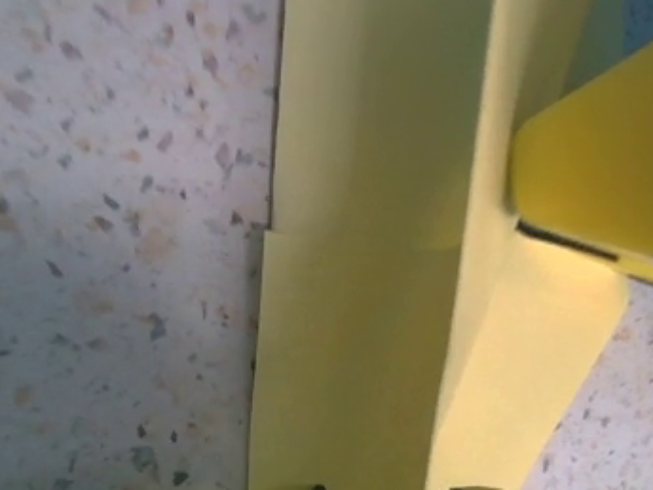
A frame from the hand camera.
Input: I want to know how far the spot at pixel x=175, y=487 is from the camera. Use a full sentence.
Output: The camera depth at the spot at pixel x=175, y=487 is 10.4 centimetres.
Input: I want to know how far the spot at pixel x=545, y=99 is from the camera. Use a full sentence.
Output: The camera depth at the spot at pixel x=545, y=99 is 14.4 centimetres.
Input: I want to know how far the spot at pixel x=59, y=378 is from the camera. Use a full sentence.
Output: The camera depth at the spot at pixel x=59, y=378 is 9.8 centimetres.
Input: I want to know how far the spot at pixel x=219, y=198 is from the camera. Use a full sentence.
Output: The camera depth at the spot at pixel x=219, y=198 is 11.3 centimetres.
